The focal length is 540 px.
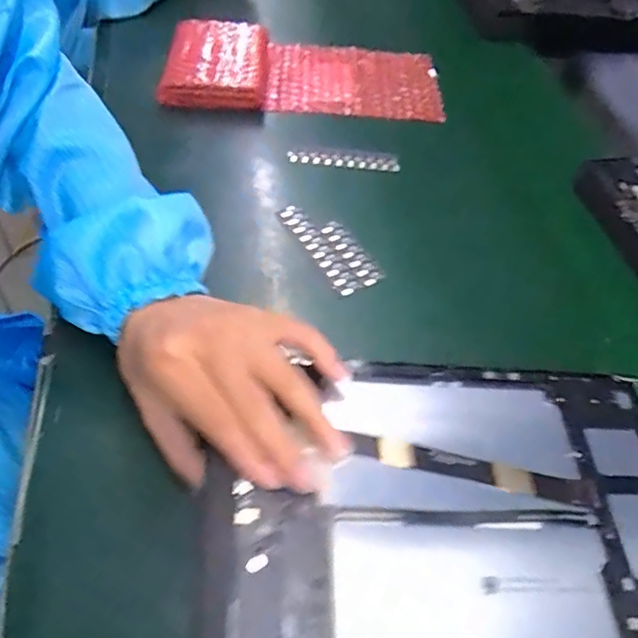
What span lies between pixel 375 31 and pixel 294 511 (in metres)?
0.79

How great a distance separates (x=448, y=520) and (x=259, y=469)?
0.10 meters

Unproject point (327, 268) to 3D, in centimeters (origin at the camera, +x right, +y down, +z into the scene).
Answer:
(0.6, -3.7, 40.1)

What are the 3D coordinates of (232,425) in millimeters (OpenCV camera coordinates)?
(-41, 50, 257)

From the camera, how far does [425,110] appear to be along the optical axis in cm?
52.1

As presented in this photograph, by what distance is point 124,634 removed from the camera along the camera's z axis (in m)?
0.27

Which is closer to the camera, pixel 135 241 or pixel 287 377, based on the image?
pixel 287 377

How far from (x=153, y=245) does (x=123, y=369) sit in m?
0.07

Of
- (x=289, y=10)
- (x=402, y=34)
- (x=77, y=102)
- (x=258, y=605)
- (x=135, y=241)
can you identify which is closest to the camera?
(x=258, y=605)

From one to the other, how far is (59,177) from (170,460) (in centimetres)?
18.3

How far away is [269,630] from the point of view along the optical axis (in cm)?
23.0

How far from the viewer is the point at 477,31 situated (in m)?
0.69

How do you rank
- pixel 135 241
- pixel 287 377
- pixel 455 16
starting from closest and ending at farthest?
pixel 287 377
pixel 135 241
pixel 455 16

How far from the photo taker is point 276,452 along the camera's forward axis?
10.19 inches

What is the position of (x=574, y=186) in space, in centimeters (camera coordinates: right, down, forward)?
(22.7, -11.8, 48.4)

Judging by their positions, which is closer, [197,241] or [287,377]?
[287,377]

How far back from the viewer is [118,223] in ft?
0.99

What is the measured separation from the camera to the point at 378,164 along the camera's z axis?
475mm

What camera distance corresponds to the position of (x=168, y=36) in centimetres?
60.5

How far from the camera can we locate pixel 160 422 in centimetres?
29.2

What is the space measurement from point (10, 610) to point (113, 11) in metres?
0.58

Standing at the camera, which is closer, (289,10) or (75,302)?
(75,302)

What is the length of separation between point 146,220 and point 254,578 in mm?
194
